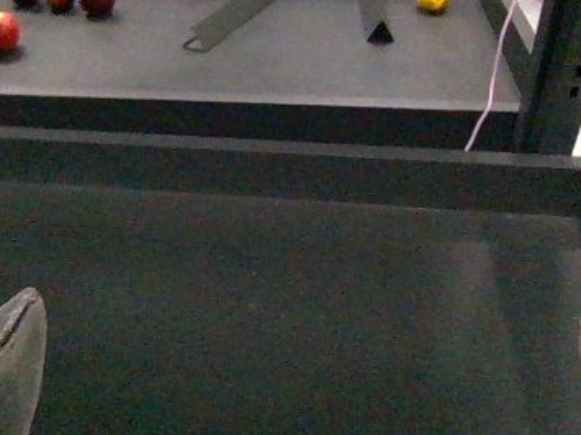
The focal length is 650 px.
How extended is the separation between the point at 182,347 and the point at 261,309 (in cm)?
9.1

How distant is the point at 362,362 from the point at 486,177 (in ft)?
0.989

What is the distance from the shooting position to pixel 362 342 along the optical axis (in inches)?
25.47

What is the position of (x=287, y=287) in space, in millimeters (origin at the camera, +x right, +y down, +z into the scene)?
(-4, 73, 705)

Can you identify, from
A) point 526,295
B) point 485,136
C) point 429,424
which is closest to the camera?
point 429,424

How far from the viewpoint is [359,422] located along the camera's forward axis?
57.1 centimetres

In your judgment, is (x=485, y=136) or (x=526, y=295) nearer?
(x=526, y=295)

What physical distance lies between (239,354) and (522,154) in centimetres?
42.7

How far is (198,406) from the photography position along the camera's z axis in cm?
58.3

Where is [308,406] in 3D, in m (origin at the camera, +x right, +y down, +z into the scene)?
(0.015, 0.165, 0.585)

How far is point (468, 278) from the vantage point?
0.719 m

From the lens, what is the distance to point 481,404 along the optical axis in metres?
0.587

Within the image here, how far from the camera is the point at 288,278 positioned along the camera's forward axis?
0.717 meters

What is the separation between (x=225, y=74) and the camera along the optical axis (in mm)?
1086

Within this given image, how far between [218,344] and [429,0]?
0.958 m

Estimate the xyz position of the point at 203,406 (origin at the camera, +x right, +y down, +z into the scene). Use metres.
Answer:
(-0.077, 0.166, 0.583)

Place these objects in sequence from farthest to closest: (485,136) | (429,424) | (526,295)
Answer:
1. (485,136)
2. (526,295)
3. (429,424)

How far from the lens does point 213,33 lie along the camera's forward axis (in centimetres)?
121.0

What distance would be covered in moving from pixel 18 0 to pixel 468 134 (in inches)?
40.26

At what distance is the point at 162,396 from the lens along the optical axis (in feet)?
1.935

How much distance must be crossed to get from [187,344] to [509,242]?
389 mm

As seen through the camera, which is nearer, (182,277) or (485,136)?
(182,277)
